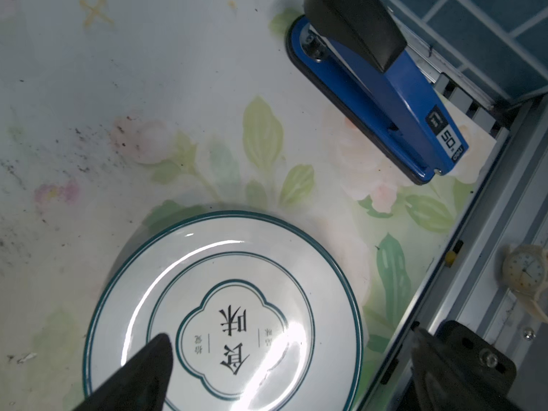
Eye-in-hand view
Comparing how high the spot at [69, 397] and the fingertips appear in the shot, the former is lower.
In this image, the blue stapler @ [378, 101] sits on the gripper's right.
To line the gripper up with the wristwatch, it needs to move 0.187 metres to the right.
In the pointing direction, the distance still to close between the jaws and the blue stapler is 0.116 metres.
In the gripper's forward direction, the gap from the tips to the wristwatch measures 0.070 metres.
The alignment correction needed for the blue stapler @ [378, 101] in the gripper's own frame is 0.065 metres to the right and 0.071 metres up.
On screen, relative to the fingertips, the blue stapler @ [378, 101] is higher.
